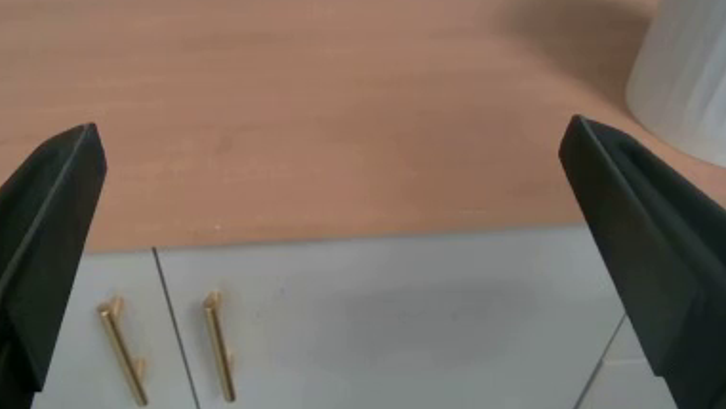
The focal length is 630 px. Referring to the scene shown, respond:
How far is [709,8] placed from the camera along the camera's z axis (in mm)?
436

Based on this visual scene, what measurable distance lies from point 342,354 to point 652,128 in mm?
323

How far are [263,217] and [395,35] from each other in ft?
0.933

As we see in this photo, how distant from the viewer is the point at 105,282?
17.84 inches

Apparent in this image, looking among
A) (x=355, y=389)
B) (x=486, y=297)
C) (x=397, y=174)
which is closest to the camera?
(x=397, y=174)

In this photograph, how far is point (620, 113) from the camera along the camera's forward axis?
0.529 meters

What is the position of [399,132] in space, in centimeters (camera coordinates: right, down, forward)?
(2.7, -5.8, 49.6)

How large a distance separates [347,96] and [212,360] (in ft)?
0.882

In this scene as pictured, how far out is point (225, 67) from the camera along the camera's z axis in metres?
0.560

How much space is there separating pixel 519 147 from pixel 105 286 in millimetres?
335

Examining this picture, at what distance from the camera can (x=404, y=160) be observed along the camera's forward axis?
47.1 centimetres

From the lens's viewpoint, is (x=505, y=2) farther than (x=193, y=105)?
Yes

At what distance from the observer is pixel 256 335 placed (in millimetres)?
537

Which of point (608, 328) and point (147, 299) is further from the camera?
point (608, 328)

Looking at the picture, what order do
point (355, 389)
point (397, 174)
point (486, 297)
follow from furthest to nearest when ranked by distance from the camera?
point (355, 389)
point (486, 297)
point (397, 174)

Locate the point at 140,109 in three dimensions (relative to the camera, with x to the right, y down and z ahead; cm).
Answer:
(-19.1, -8.1, 50.5)

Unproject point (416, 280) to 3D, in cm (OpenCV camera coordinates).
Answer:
(4.0, 5.9, 50.2)

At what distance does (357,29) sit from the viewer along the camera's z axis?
621 millimetres

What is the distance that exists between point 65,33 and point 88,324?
12.12 inches

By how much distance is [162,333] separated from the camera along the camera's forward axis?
1.700 ft

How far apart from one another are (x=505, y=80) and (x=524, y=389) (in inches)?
12.85

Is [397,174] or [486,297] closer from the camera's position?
[397,174]

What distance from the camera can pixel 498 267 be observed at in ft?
1.650
